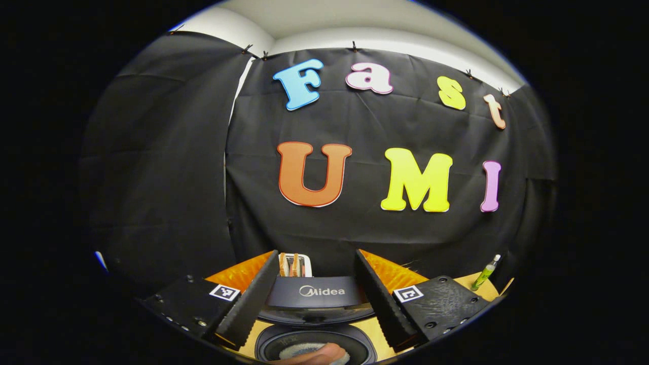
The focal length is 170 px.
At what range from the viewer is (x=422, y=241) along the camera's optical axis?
561 mm

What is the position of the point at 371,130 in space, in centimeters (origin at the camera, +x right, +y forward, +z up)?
(19.5, 58.9, 25.0)

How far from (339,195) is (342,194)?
0.012 m

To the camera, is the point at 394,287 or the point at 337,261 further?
the point at 337,261

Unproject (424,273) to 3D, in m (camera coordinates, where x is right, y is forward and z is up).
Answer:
(0.491, 0.554, -0.479)

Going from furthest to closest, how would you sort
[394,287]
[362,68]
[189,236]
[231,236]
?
[231,236]
[362,68]
[189,236]
[394,287]

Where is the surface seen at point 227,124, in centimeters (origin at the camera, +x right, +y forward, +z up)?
(-45.4, 62.1, 33.3)

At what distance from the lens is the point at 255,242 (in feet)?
2.274

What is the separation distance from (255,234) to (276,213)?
0.184m

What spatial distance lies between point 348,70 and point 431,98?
0.423 m

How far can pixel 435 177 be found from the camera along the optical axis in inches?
21.62

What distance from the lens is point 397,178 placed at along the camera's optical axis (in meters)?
0.580

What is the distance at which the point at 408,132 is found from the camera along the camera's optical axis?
56.0cm

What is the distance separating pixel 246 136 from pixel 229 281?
0.729 meters

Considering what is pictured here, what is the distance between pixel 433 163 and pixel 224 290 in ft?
2.389

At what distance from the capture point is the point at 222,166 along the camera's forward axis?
639 millimetres

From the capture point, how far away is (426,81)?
50.4cm

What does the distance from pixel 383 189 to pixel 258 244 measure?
63.2 cm

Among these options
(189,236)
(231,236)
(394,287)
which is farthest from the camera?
(231,236)

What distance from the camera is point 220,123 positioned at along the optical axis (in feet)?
1.929

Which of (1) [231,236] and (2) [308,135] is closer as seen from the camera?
(2) [308,135]

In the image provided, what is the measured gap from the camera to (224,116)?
1.949 ft

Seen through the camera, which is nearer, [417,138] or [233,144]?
[417,138]
